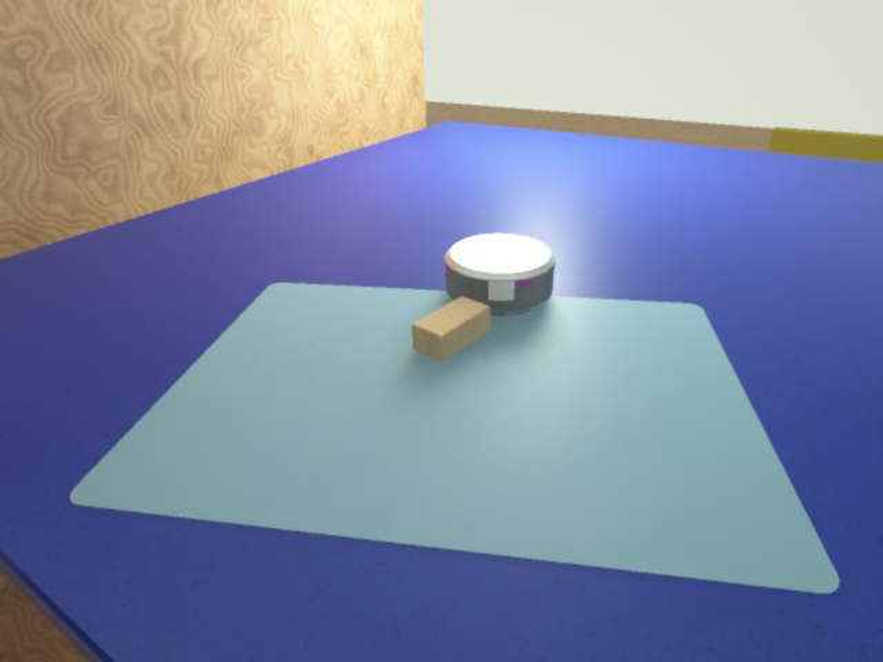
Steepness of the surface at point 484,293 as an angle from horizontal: 90 deg
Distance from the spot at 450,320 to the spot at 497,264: 6.9 cm
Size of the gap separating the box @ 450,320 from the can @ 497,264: 1.1 cm
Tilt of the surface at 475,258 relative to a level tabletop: 0 deg
